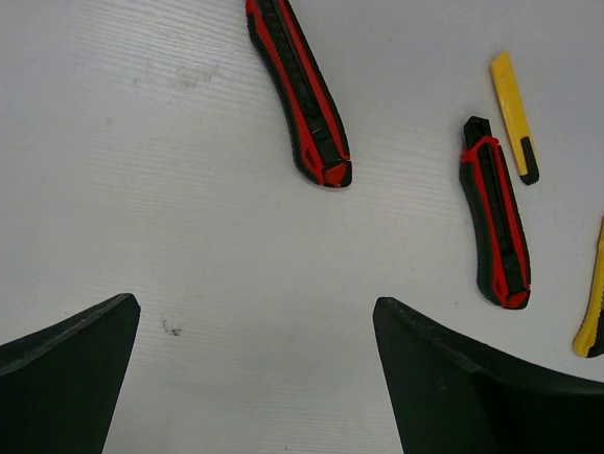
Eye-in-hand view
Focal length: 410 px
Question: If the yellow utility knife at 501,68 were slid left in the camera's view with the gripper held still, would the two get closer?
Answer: Yes

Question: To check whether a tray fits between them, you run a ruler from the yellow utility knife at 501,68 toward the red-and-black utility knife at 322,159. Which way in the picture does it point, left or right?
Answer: Left

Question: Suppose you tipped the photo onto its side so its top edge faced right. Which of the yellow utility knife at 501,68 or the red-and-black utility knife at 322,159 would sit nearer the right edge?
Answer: The yellow utility knife

